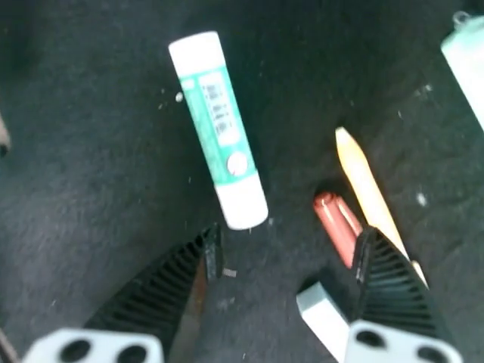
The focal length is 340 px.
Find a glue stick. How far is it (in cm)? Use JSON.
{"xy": [218, 128], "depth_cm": 14.6}
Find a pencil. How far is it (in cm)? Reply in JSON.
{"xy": [367, 184], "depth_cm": 16.4}
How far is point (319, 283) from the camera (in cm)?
19.0
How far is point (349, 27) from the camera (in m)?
0.151
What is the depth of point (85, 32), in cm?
14.3
